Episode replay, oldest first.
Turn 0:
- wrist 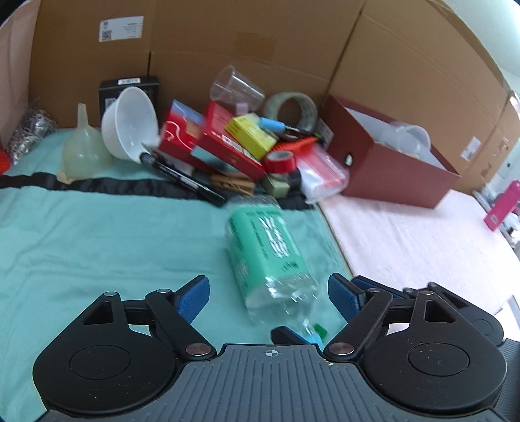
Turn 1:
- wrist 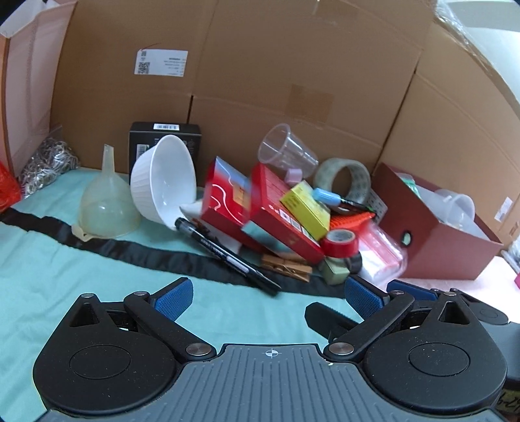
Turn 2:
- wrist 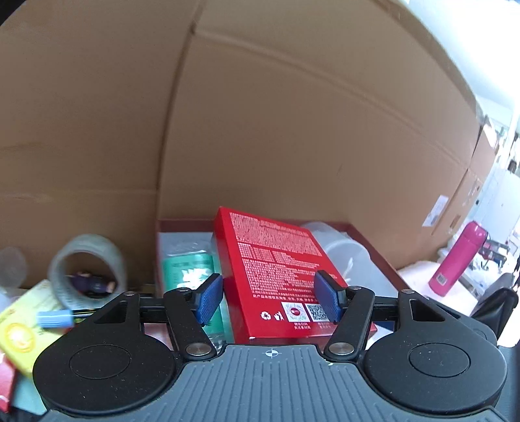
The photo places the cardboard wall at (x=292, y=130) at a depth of 24.7cm.
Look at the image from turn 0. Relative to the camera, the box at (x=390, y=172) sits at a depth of 35.5cm.
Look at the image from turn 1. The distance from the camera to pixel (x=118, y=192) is 24.7cm.
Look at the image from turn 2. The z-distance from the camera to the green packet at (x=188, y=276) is 20.4cm.
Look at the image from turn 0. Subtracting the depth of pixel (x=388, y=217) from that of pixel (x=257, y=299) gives -18.9cm.
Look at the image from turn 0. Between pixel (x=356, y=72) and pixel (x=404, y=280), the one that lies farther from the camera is pixel (x=356, y=72).
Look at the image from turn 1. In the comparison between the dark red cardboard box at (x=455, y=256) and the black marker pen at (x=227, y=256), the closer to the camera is the black marker pen.
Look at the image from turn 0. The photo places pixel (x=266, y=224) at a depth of 21.9cm.
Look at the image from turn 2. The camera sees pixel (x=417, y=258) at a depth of 62.7cm.
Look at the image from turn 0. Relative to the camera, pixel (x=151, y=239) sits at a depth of 23.7cm.
